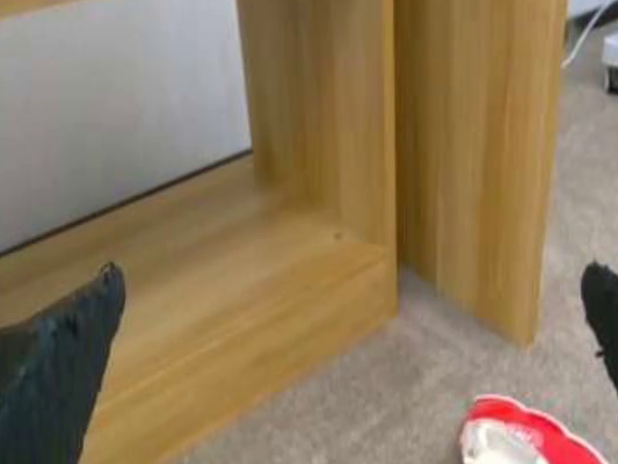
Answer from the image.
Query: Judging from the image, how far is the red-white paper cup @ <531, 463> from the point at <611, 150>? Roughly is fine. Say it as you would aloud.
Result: seventy-seven centimetres
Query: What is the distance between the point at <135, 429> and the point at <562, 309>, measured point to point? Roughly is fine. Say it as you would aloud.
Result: fifty-eight centimetres
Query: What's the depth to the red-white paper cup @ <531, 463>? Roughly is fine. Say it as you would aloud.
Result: fifty-three centimetres
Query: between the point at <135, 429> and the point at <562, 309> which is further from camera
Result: the point at <562, 309>
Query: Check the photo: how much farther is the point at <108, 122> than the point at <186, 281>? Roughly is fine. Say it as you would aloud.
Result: twenty-seven centimetres
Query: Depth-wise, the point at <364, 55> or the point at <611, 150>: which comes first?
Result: the point at <364, 55>
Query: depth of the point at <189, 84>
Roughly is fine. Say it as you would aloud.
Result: one hundred nine centimetres
